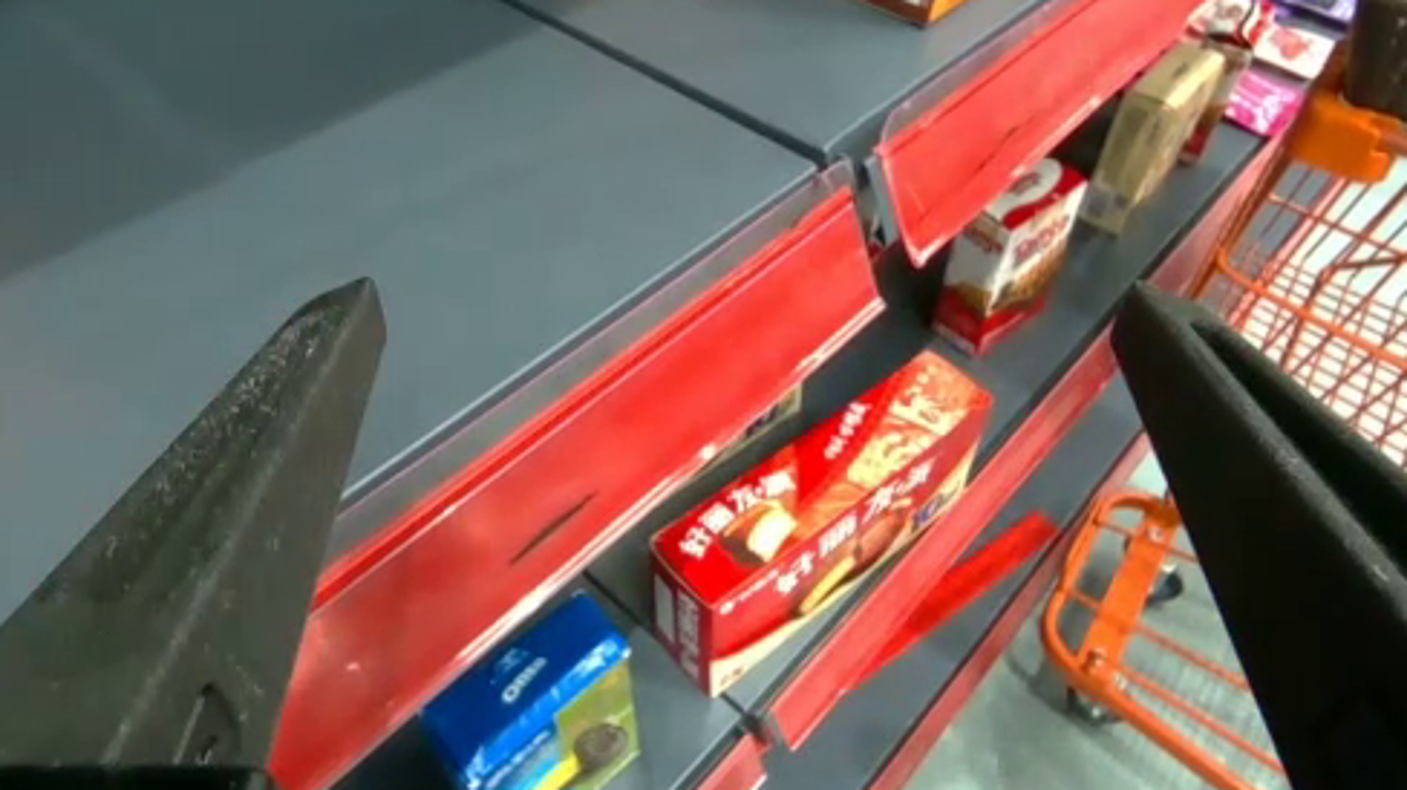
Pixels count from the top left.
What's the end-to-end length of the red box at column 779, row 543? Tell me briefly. The length of the red box at column 779, row 543 is about 25.6 cm.
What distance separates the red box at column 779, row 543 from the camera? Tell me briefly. Measured from the camera, the red box at column 779, row 543 is 55.2 cm away.
